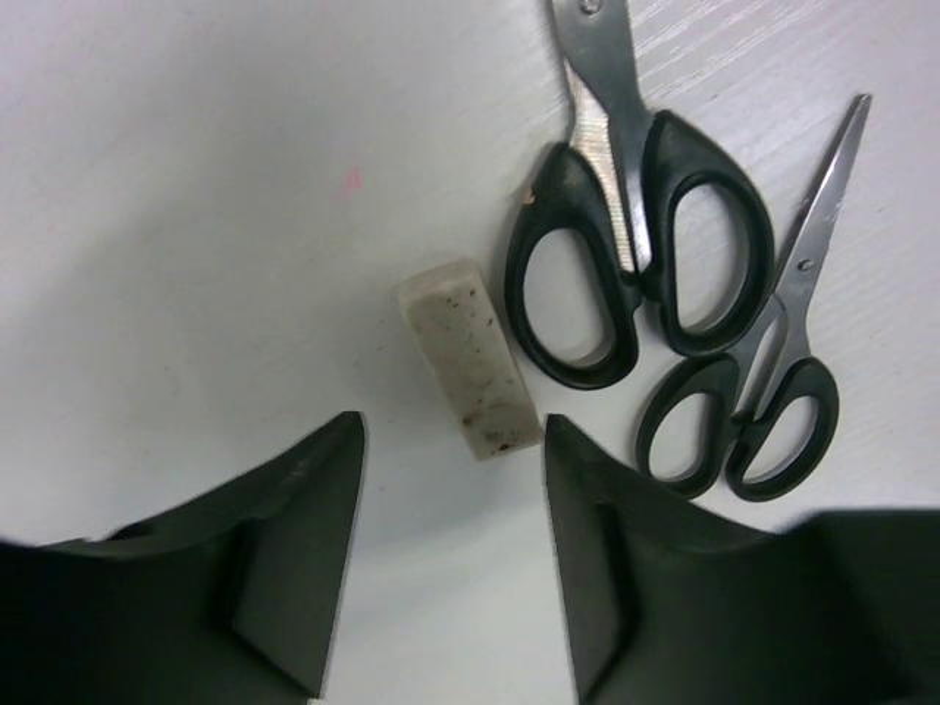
### Could you tell me the width of the small yellow-beige rubber eraser at pixel (445, 301)? Use centimetres. No need to be exact. Tell me briefly.
Maybe 2 cm.

### Say the depth of the small yellow-beige rubber eraser at pixel (445, 301). Use centimetres. No need to be exact. Tell me briefly.
That's 14 cm.

### Distance from the small yellow-beige rubber eraser at pixel (445, 301) to the large scissors at pixel (611, 184)? Use centimetres. No need to be exact. Tell me briefly.
Close to 5 cm.

### Let me know the depth of the large scissors at pixel (611, 184). Use centimetres. No need to be exact. Tell me briefly.
About 13 cm from the camera.

